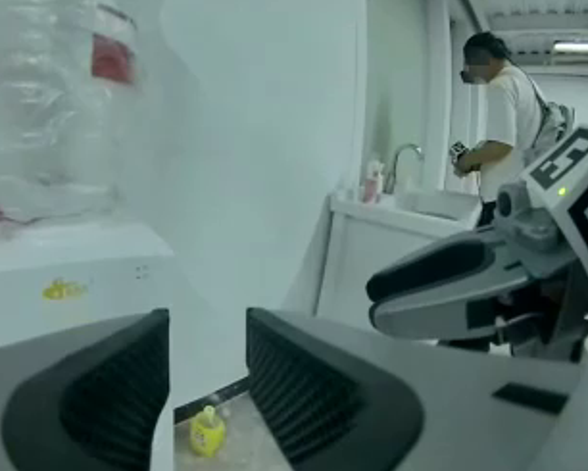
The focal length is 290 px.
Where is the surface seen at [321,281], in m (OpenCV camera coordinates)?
(0.118, 0.194, 1.285)

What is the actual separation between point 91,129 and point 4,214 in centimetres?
16.7

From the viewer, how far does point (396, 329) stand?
0.200 metres

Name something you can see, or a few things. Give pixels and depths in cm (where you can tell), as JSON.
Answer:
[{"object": "person", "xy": [490, 106]}, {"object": "counter", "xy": [385, 233], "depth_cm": 109.2}]

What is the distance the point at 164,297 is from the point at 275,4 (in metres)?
0.885

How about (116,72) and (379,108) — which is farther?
(379,108)

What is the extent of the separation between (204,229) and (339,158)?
65.1 centimetres

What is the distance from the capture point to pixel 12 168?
0.764 feet

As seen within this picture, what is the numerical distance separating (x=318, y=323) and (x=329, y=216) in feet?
3.663

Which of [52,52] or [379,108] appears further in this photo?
[379,108]

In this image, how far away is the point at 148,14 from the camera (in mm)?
333

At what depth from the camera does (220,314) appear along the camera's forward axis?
90.5 cm

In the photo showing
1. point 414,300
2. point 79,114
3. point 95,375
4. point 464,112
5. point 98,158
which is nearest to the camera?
point 95,375

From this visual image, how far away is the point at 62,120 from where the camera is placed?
249 mm

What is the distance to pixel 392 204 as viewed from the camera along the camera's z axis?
4.871 ft

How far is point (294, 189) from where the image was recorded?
3.282 feet

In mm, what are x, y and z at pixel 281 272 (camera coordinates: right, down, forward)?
(-43, 131, 1071)

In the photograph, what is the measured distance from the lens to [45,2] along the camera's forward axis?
0.176m
